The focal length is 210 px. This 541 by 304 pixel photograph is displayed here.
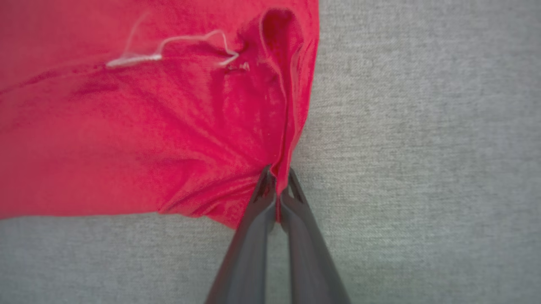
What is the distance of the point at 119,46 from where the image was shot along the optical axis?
100 mm

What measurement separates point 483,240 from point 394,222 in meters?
0.042

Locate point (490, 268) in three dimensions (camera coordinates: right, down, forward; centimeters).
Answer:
(10.2, 5.5, 8.9)

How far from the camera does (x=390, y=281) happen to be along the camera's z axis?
94mm

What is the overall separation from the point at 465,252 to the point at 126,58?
0.184 m

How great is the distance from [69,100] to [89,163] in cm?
3.4

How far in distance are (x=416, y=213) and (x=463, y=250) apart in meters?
0.028

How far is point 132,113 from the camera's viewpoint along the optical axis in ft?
0.329

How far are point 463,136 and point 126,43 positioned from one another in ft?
0.540

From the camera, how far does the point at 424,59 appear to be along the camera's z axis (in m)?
0.093

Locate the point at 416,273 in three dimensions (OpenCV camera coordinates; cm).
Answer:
(6.8, 5.7, 9.3)

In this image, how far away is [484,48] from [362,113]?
6.5 cm

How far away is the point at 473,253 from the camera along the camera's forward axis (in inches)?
3.55

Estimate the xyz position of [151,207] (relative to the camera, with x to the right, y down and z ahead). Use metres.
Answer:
(-0.059, 0.028, 0.102)

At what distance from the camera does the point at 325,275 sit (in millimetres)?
54

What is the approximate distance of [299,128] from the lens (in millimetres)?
94

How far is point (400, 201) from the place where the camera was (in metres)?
0.093

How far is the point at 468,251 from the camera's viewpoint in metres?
0.090
